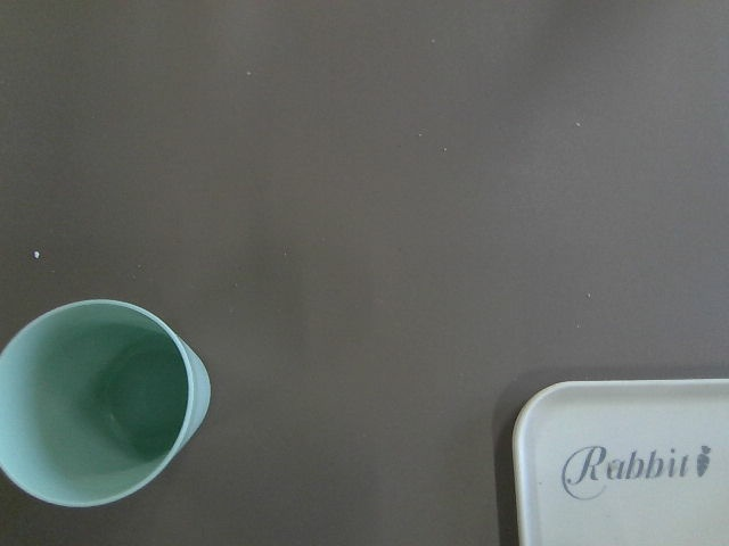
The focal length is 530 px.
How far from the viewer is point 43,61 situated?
1.021 feet

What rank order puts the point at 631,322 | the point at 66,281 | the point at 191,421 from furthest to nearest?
the point at 631,322 → the point at 66,281 → the point at 191,421

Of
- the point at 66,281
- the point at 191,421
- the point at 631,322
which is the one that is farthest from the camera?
the point at 631,322

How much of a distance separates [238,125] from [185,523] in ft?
0.72

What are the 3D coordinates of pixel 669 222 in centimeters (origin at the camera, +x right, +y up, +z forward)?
(18.6, 3.3, 32.3)

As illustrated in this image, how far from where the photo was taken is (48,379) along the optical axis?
0.755ft

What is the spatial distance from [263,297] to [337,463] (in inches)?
3.86

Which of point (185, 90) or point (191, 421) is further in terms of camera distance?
point (185, 90)

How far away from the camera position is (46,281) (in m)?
0.29

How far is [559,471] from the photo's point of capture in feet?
0.94

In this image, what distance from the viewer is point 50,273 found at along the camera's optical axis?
288 millimetres

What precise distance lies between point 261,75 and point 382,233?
122 mm

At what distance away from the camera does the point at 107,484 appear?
0.21 meters

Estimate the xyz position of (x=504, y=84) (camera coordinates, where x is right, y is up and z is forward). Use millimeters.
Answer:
(87, 120, 332)

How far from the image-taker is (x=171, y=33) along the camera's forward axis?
321mm

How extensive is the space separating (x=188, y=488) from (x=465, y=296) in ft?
0.59

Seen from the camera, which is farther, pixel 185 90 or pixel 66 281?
pixel 185 90

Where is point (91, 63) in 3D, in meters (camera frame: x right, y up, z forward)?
(-0.162, 0.127, 0.313)

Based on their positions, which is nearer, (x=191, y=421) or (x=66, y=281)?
(x=191, y=421)

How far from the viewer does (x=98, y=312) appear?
0.734 feet

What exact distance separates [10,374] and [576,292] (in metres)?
0.28

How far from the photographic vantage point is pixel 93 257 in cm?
29.2

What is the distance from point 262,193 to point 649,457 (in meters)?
0.26
